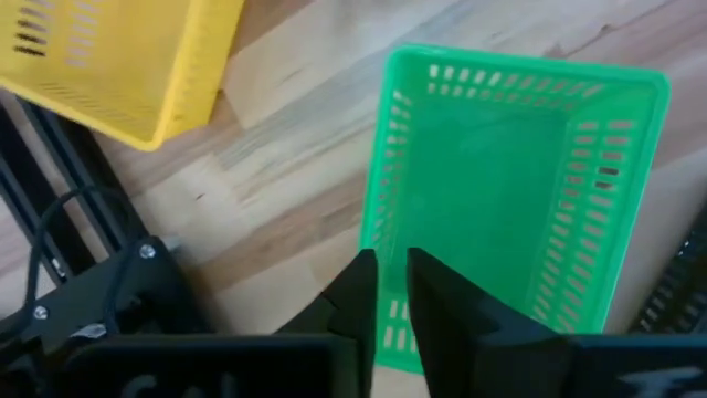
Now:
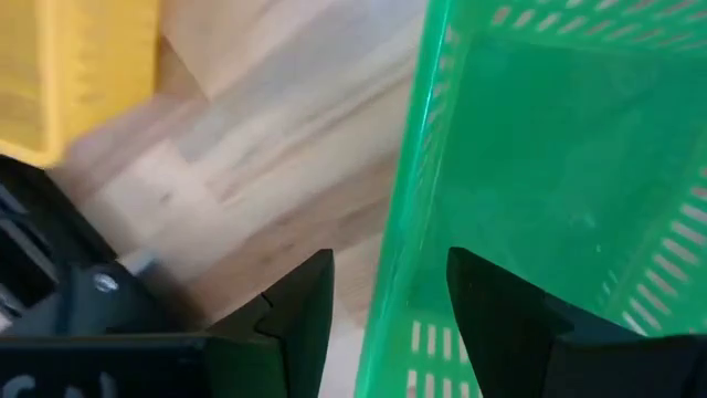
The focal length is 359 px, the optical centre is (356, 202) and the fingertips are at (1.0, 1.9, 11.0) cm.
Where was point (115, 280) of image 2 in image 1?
[155, 250]
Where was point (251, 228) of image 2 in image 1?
[259, 221]
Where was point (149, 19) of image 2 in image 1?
[217, 77]
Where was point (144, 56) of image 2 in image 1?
[208, 99]
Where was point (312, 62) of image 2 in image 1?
[315, 110]
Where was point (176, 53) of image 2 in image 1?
[227, 99]
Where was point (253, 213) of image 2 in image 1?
[263, 210]
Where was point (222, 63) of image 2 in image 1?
[256, 107]
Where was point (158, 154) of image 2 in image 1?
[202, 163]
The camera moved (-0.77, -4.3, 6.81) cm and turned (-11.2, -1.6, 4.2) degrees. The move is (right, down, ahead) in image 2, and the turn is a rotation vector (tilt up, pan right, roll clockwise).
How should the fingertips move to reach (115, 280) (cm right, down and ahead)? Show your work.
In image 1: (155, 250)
Lens distortion: small
With the camera's turn undone = (155, 250) rotated by (11.2, 1.6, -4.2) degrees = (171, 193)
Disparity in y = 193 - 280 = -87 px
Pixels from centre = 193 - 202 = -9 px
Depth = (focal length · move down - pixels from centre · move ahead) / disparity = (359 · (-4.3) - (-9) · 6.81) / (-87) = (-1543.7 - (-61.29)) / (-87) = -1482.41 / (-87) = 17.0 cm
Right of the camera ≈ -11.6 cm
Down from the camera ≈ 3.7 cm
Offset = (right, down, depth) - fingertips = (-11.6, 3.7, 17.0) - (1.0, 1.9, 11.0) = (-12.6, 1.8, 6.0) cm
Would closing now pinch that exact spot? no
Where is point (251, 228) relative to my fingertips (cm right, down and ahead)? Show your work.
In image 1: (259, 221)
Lens distortion: small
With the camera's turn undone = (259, 221) rotated by (11.2, 1.6, -4.2) degrees = (268, 157)
Disparity in y = 157 - 228 = -71 px
Pixels from centre = 157 - 202 = -45 px
Depth = (focal length · move down - pixels from centre · move ahead) / disparity = (359 · (-4.3) - (-45) · 6.81) / (-71) = (-1543.7 - (-306.45)) / (-71) = -1237.25 / (-71) = 17.4 cm
Right of the camera = (x - centre x) · depth / focal length = (251 - 356) · 17.4 / 359 = -5.1 cm
Down from the camera = (y - centre y) · depth / focal length = (228 - 202) · 17.4 / 359 = 1.3 cm
Offset = (right, down, depth) - fingertips = (-5.1, 1.3, 17.4) - (1.0, 1.9, 11.0) = (-6.1, -0.6, 6.4) cm
Would closing now pinch that exact spot? no
